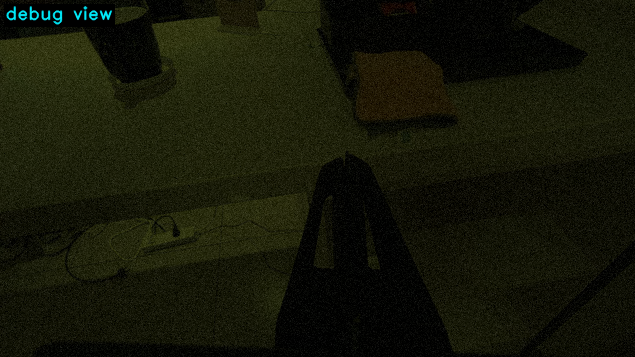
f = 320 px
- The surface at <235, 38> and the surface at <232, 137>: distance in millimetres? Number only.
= 319
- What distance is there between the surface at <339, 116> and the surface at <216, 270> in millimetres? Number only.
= 1004
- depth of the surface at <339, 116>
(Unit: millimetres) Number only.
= 395
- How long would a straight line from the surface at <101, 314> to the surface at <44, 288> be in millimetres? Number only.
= 295
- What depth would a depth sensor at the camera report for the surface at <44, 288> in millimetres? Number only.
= 1215
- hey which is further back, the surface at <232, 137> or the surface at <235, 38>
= surface at <235, 38>
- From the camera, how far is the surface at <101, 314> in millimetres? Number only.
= 1128
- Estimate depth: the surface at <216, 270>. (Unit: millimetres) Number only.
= 1214
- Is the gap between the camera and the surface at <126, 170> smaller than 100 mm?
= No.
